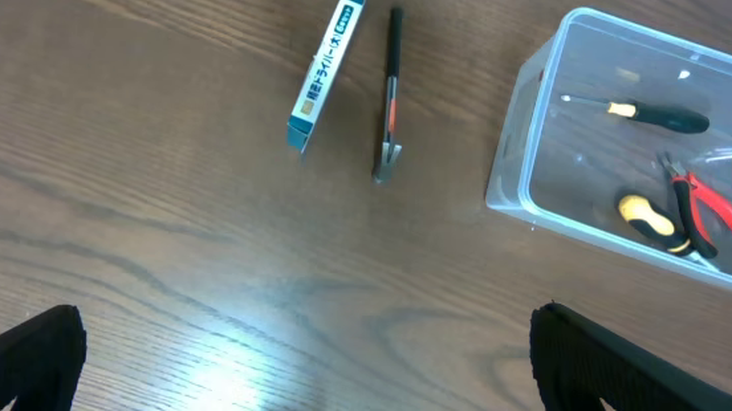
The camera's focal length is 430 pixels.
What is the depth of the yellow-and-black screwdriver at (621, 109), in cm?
44.2
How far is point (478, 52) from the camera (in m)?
0.458
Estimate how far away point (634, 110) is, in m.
0.449
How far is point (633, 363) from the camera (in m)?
0.067
